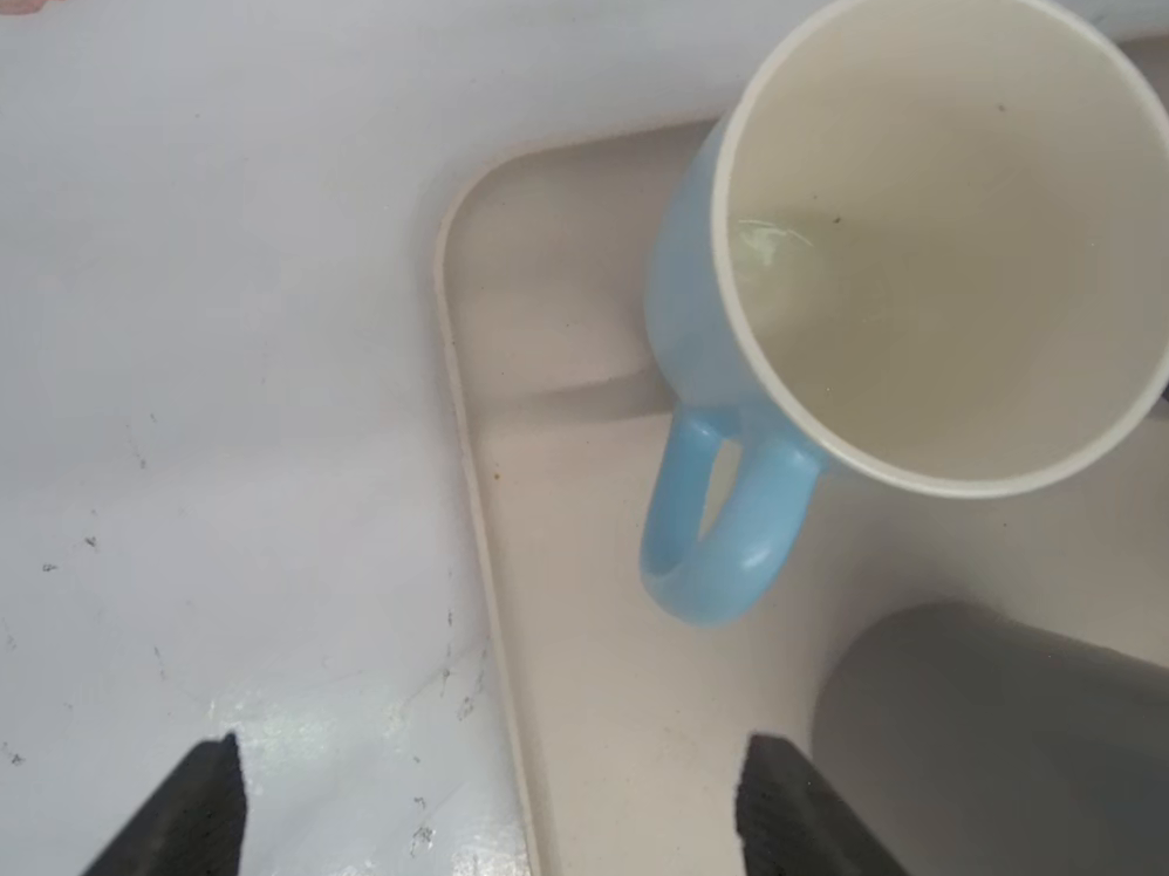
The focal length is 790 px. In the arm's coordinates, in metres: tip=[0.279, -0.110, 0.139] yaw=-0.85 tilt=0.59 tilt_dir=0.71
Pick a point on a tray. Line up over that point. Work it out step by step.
Tray: at (564, 534)
Spot straight below the gripper: (485, 599)
Error right in the image ≈ 0.022 m
Error up in the image ≈ 0.016 m
Image right, in the arm's axes = (cos(yaw), sin(yaw)) = (cos(-0.85), sin(-0.85)) = (0.660, -0.751)
Image up, in the arm's axes = (-sin(yaw), cos(yaw)) = (0.751, 0.660)
Move = error right * image right + error up * image up = 0.022 * (0.660, -0.751) + 0.016 * (0.751, 0.660) = (0.027, -0.006) m
New position = tip + move = (0.279, -0.110) + (0.027, -0.006) = (0.306, -0.116) m
Length of the move = sqrt(0.027^2 + (-0.006)^2) = 0.028 m
Already lined up (within 0.02 m)? 0.028 >= 0.02, so no
